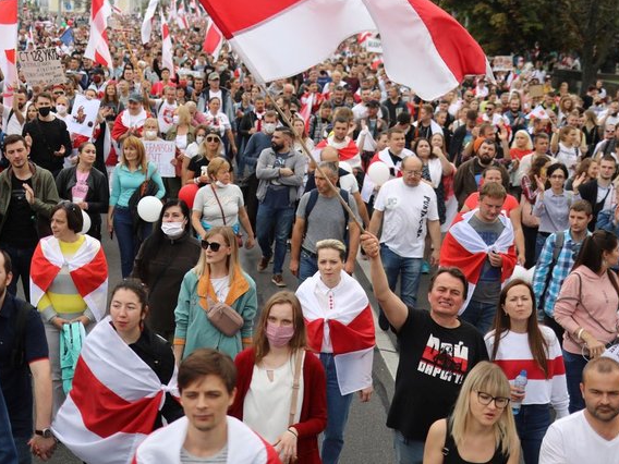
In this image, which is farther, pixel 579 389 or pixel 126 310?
pixel 579 389

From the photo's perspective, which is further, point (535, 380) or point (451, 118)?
point (451, 118)

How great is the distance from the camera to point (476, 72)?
18.6 ft

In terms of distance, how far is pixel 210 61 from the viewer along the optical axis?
34.8 meters

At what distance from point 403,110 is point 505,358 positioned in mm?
14085

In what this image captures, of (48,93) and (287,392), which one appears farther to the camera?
(48,93)

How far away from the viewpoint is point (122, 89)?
59.2 feet

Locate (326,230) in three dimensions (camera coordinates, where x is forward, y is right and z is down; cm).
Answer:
(876, 15, -1)

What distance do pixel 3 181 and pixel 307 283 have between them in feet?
11.6

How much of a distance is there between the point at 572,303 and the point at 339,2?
2.49 m

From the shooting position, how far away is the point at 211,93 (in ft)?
55.0

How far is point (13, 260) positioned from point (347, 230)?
2.89 metres

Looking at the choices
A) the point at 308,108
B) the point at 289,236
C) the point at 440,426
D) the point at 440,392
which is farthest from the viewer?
the point at 308,108

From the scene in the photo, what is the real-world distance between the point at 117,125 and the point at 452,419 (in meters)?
9.48

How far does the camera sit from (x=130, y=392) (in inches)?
197

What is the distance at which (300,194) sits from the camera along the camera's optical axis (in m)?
11.0

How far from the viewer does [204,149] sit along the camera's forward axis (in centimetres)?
1073

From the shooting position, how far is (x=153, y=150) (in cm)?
1114

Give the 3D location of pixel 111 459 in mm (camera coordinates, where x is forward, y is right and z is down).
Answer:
(4946, -964, 1107)

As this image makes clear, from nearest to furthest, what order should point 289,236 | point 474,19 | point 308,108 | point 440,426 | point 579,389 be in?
point 440,426
point 579,389
point 289,236
point 308,108
point 474,19

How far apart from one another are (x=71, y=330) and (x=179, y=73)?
66.9 ft

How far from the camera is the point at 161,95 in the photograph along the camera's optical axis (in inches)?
718

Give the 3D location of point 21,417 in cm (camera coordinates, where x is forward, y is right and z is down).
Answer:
(510, -145, 94)
